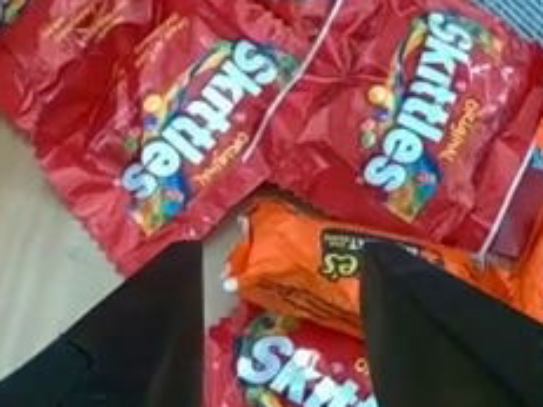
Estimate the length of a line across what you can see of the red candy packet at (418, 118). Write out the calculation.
True span: about 6.7 cm
Edge pixels: (308, 61), (519, 170)
Span in the image = sqrt((519 - 308)^2 + (170 - 61)^2) = 237 px
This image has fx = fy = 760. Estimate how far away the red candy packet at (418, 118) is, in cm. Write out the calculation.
Distance from the camera = focal length * true span / span in the image = 760 * 6.7 / 237 = 21.5 cm
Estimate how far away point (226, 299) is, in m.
0.202
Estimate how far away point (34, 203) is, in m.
0.215
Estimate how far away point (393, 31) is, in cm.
22.0
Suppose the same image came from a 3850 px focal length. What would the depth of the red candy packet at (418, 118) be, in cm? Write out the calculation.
Distance from the camera = focal length * true span / span in the image = 3850 * 6.7 / 237 = 108.8 cm
